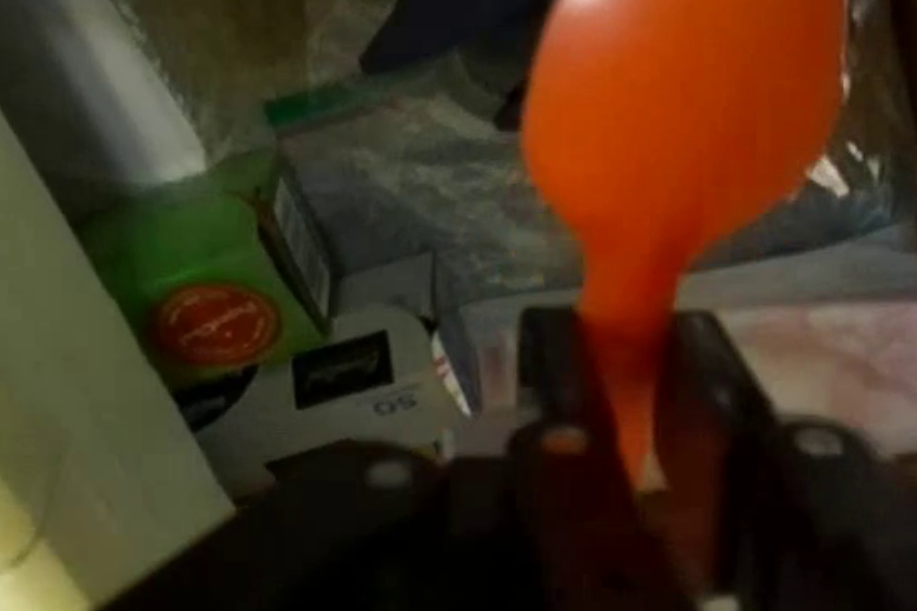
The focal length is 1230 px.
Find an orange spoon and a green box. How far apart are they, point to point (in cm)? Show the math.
Orange spoon: pixel (683, 97), depth ≈ 14.9 cm
Green box: pixel (207, 256), depth ≈ 33.4 cm
Gap across the image ≈ 8.7 cm
Depth gap = 33.4 − 14.9 = 18.5 cm
Total distance = √(gap across the image² + depth gap²) = √(8.7² + 18.5²) = 20.4 cm
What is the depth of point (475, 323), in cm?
41.0
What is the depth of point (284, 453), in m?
0.376
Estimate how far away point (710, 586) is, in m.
0.142
